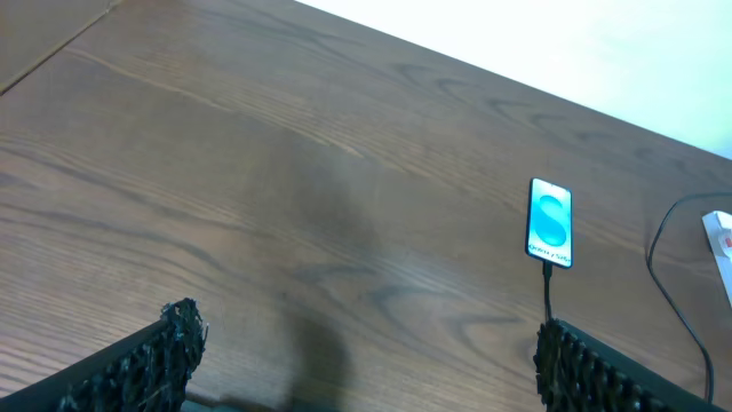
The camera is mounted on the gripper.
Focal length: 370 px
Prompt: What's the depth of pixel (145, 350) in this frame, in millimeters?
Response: Close to 79 millimeters.

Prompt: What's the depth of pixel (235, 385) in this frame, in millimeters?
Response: Close to 399 millimeters.

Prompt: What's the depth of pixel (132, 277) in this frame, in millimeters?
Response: Close to 432 millimeters.

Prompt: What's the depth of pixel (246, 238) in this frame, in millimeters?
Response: Close to 487 millimeters.

